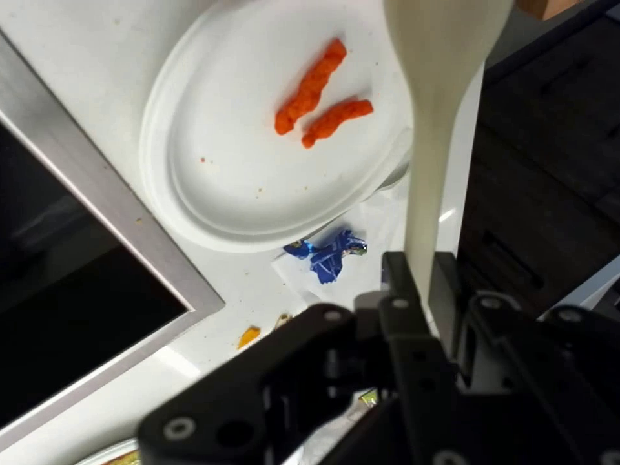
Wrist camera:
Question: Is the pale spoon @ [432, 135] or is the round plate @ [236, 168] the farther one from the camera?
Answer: Checking the pale spoon @ [432, 135] against the round plate @ [236, 168], the farther from the camera turns out to be the round plate.

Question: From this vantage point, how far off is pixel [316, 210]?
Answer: The distance from the camera to pixel [316, 210] is 26.6cm.

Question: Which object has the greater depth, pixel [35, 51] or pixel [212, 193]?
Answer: Given pixel [35, 51] and pixel [212, 193], the farther one from the lens is pixel [212, 193].

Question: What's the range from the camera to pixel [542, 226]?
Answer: Pixel [542, 226] sits 136.6cm from the camera.

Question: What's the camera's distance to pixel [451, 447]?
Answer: The distance from the camera to pixel [451, 447] is 7.0cm.

